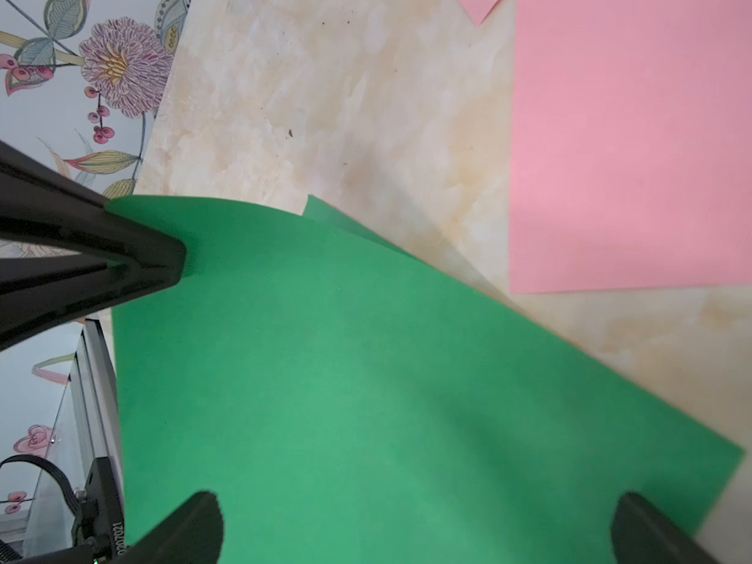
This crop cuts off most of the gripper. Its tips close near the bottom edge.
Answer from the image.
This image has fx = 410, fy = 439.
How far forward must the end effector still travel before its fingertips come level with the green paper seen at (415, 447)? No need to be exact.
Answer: 3 centimeters along the approach axis.
